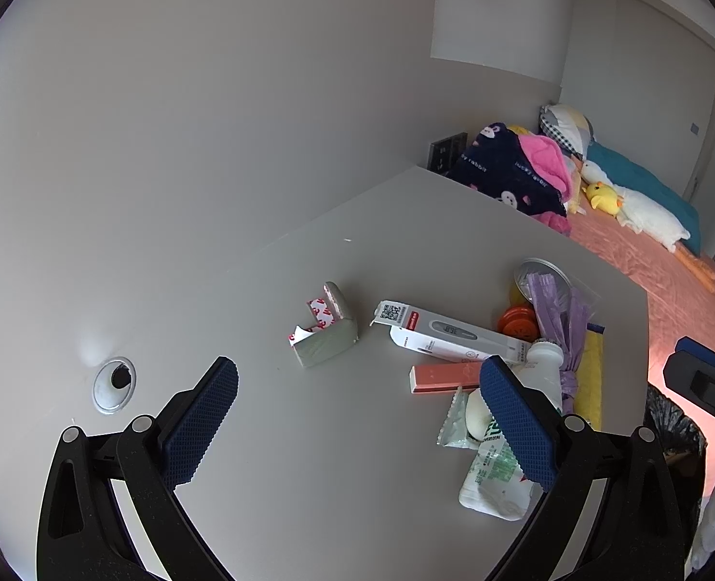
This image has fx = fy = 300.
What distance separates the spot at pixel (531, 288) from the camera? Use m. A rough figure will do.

Approximately 0.23m

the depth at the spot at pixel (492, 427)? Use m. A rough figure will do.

Approximately 0.17m

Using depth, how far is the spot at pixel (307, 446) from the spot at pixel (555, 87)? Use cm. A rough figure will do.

Approximately 255cm

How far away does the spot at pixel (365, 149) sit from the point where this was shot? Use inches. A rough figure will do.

Approximately 16in

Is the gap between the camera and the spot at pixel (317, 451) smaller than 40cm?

Yes

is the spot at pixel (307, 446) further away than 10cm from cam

Yes

